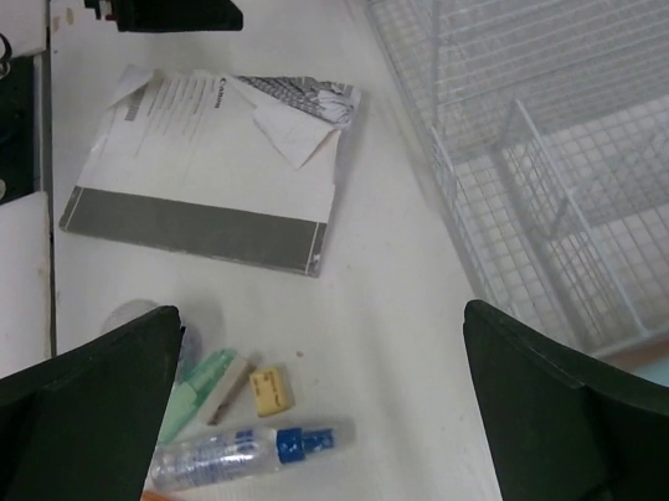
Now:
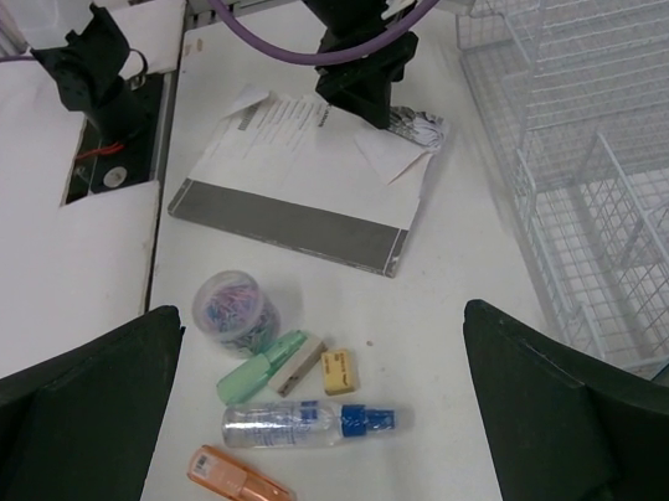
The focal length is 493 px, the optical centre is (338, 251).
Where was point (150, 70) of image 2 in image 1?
[15, 53]
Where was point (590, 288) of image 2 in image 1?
[521, 265]
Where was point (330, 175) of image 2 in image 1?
[236, 166]
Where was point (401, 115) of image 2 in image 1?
[304, 90]
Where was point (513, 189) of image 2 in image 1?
[434, 161]
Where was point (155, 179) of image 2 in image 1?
[41, 189]
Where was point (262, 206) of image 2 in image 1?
[165, 211]
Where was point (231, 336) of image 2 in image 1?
hidden
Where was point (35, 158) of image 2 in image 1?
out of view
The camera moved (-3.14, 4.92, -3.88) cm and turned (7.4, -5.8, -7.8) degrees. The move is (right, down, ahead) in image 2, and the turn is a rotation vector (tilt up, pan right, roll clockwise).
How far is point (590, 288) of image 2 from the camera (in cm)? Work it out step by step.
Match in image 1: (521, 265)
Lens distortion: small
Corrected for the turn = (521, 265) rotated by (-7.4, 5.8, 7.8) degrees = (575, 361)
Shift in y = 361 - 288 = 73 px
Pixels from centre = 361 - 251 = 110 px
Depth = (focal length · move down - pixels from centre · move ahead) / shift = (493 · 4.92 - 110 · (-3.88)) / 73 = (2425.56 - (-426.8)) / 73 = 2852.36 / 73 = 39.1 cm
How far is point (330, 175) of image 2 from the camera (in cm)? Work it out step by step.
Match in image 1: (236, 166)
Lens distortion: small
Corrected for the turn = (236, 166) rotated by (-7.4, 5.8, 7.8) degrees = (296, 222)
Shift in y = 222 - 175 = 47 px
Pixels from centre = 222 - 251 = -29 px
Depth = (focal length · move down - pixels from centre · move ahead) / shift = (493 · 4.92 - (-29) · (-3.88)) / 47 = (2425.56 - 112.52) / 47 = 2313.04 / 47 = 49.2 cm
